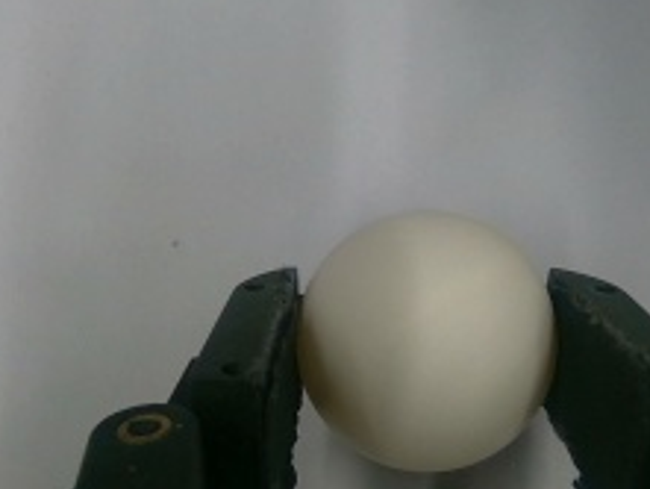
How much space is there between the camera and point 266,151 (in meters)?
0.146

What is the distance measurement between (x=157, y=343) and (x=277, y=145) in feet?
0.166

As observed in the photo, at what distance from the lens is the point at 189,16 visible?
15.8 centimetres

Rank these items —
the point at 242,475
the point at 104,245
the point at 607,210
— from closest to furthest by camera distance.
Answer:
the point at 242,475
the point at 607,210
the point at 104,245

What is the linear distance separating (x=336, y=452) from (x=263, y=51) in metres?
0.091

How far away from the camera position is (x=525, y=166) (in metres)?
0.133

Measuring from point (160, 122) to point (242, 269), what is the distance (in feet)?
0.136

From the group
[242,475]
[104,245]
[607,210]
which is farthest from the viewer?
[104,245]

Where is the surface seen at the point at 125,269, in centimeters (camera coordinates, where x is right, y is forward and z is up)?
(-4.4, 14.5, -0.6)

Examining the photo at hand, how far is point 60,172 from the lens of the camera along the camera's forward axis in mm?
155

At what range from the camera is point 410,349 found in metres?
0.073

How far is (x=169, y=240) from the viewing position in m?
0.145

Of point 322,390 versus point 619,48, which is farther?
point 619,48

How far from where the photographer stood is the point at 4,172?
0.158 m

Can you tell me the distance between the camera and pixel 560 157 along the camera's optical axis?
132mm

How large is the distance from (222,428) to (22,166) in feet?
0.368

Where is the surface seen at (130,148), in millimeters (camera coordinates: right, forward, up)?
(-45, 152, 22)

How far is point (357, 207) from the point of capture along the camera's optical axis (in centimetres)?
13.8

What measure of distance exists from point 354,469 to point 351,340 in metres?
0.058

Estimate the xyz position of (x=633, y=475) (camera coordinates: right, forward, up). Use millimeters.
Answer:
(33, 65, -25)

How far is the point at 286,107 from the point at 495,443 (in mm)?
94

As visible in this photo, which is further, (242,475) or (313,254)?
(313,254)

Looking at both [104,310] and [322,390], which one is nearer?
[322,390]
